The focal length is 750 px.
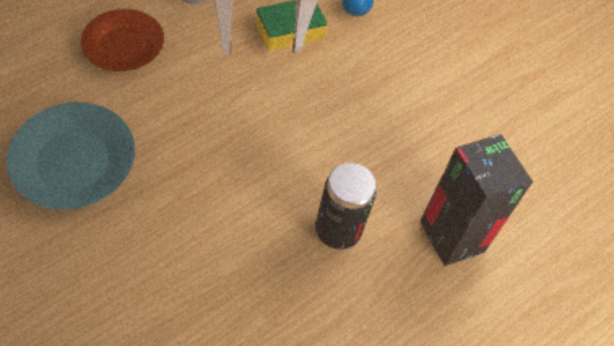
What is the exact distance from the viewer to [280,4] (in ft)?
4.236

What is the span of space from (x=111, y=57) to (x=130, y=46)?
40mm

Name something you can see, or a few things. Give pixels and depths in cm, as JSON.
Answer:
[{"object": "box", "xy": [475, 198], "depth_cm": 97.0}, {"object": "jar", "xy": [345, 205], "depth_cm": 100.0}, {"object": "plate", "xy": [122, 39], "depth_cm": 125.9}]

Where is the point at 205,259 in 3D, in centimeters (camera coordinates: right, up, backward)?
(-14.5, -12.0, -107.7)

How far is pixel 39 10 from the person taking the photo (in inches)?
50.34

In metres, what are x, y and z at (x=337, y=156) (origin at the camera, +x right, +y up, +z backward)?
(0.045, 0.027, -1.190)

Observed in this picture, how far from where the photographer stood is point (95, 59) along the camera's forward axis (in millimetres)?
1219

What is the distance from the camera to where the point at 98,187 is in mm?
1104

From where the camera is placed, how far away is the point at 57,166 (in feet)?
3.674

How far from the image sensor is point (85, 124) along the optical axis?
115.8cm

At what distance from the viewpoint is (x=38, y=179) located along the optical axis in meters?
1.102

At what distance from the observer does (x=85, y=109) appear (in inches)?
45.65
